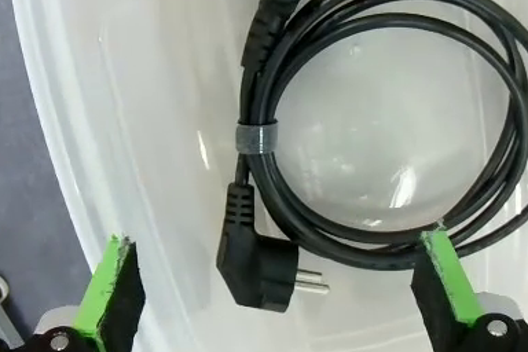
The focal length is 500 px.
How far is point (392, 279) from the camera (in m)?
0.279
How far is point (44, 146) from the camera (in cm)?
118.0
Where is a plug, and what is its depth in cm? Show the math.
Pixel: (256, 263)
Edge pixels: (224, 279), (276, 239)
Size in pixels = sqrt((276 - 224)^2 + (279 - 239)^2) = 66 px
Real size ≈ 3.2 cm
Depth = focal length * real size / size in pixels = 500 * 3.2 / 66 = 24.2 cm
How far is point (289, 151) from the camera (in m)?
0.256
